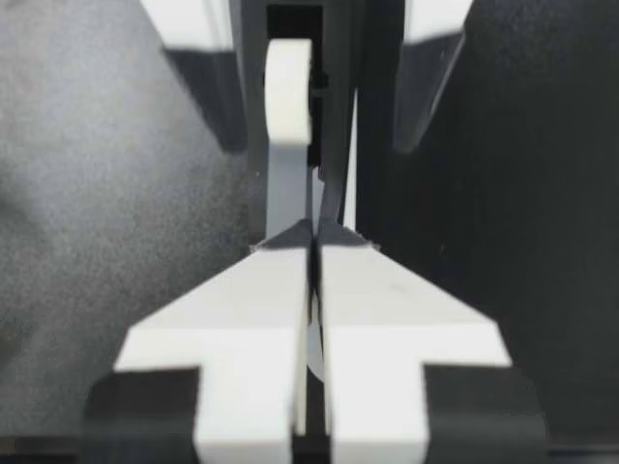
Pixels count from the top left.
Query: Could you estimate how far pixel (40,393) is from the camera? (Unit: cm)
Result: About 39.8cm
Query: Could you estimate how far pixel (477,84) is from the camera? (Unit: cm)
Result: About 33.9cm
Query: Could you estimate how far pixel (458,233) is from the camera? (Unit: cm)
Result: About 35.5cm
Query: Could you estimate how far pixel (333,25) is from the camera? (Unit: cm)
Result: About 30.0cm
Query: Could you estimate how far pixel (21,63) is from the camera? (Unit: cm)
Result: About 36.4cm
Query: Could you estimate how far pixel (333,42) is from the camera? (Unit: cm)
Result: About 30.1cm
